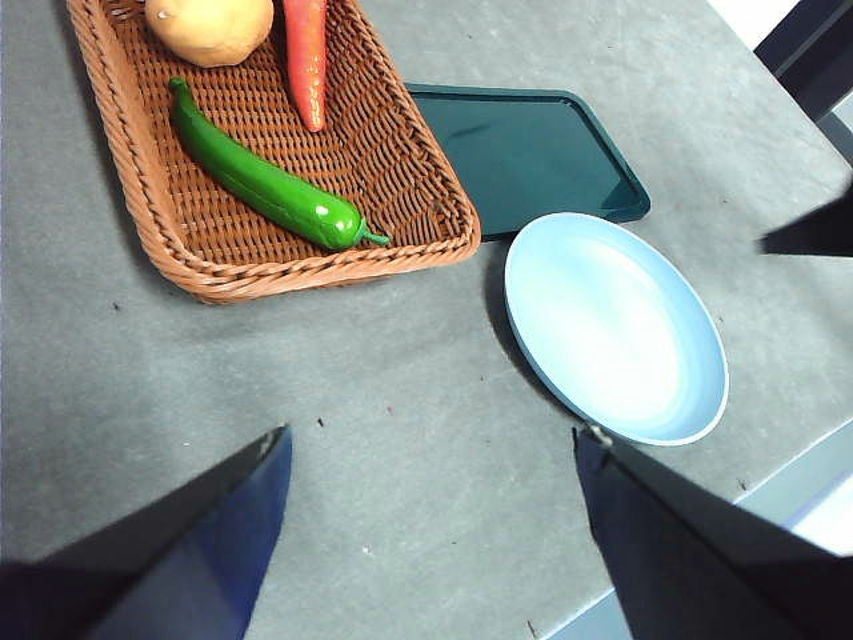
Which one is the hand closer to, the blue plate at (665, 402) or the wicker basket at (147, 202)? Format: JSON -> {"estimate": "wicker basket"}
